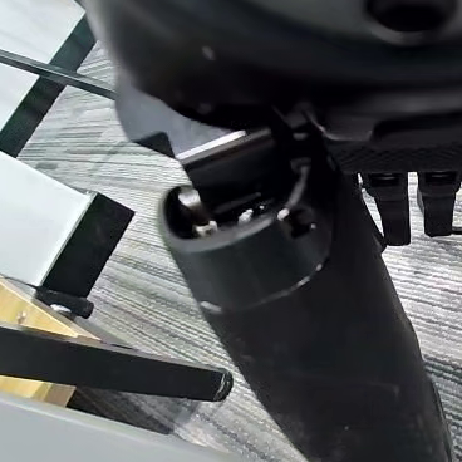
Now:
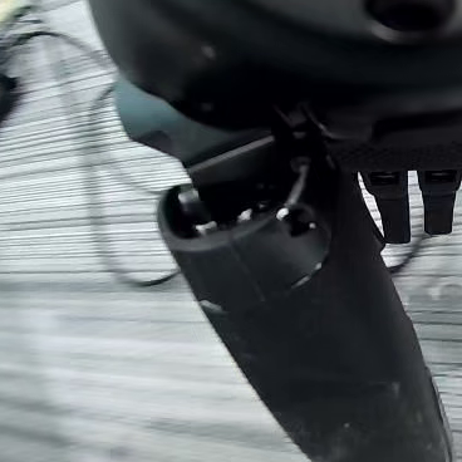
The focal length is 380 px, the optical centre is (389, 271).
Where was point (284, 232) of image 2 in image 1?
on the gripper
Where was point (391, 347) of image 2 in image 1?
on the gripper
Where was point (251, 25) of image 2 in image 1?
on the gripper
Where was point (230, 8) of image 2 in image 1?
on the gripper
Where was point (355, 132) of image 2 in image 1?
on the gripper
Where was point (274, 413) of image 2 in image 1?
on the gripper
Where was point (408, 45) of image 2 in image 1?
on the gripper
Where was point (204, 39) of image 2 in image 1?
on the gripper
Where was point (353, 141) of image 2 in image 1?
on the gripper
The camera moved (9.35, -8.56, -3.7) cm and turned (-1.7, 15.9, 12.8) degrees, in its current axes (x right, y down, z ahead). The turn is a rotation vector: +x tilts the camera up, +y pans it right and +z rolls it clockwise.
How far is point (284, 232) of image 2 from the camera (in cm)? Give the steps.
Match in image 1: it moves with the camera, so can't triangulate
Depth by eye ≈ 5.3 cm
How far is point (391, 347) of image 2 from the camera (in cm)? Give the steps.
Match in image 1: it moves with the camera, so can't triangulate
Depth by eye ≈ 7.2 cm
